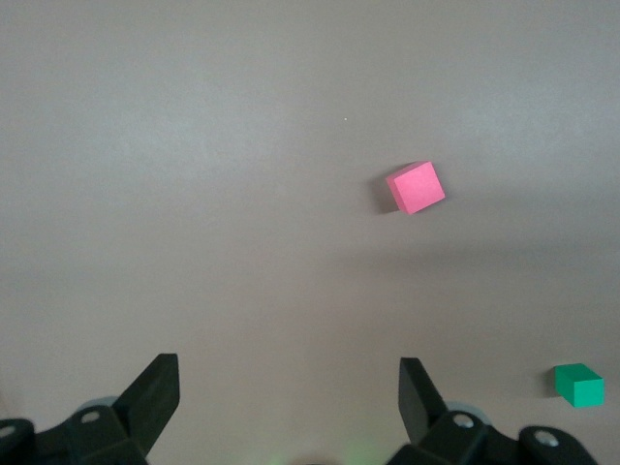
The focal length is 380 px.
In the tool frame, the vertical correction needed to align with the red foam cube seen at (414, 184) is 104 mm up.
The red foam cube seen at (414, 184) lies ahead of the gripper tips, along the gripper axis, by 394 mm.
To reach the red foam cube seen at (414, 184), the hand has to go right.
